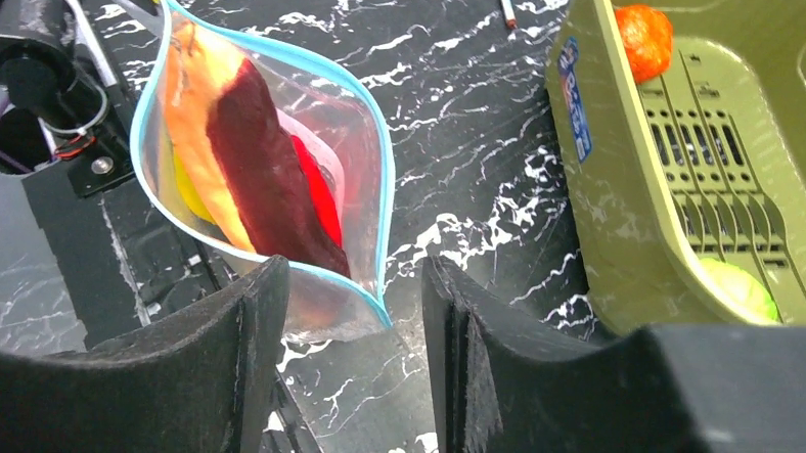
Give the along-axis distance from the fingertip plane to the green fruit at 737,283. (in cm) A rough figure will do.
8 centimeters
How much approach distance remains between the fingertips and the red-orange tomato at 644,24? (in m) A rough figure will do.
0.33 meters
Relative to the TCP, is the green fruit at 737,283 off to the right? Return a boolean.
True
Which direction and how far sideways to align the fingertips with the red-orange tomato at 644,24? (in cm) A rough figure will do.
Right 27 centimeters
